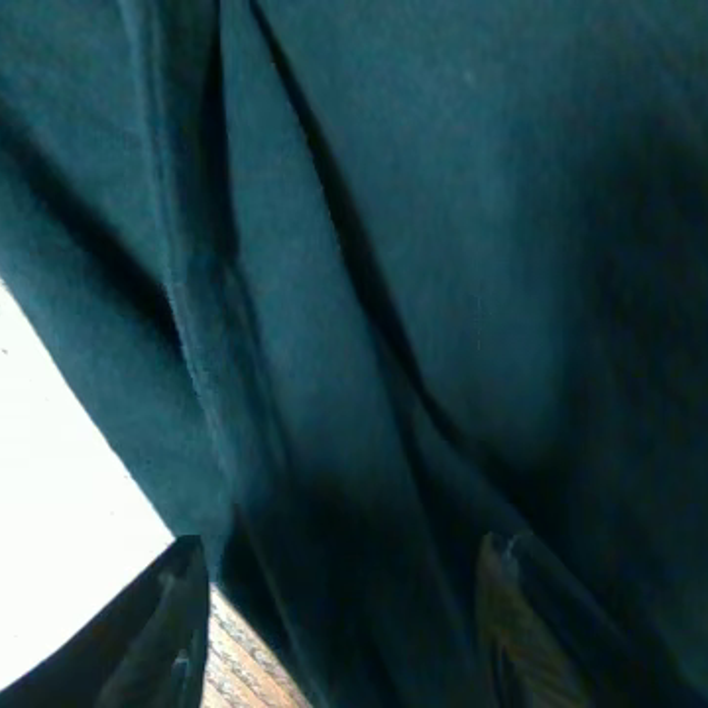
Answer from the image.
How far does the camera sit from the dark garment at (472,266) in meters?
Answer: 0.125 metres
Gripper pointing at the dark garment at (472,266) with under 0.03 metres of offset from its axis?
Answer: no
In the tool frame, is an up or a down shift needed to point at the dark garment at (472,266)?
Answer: up
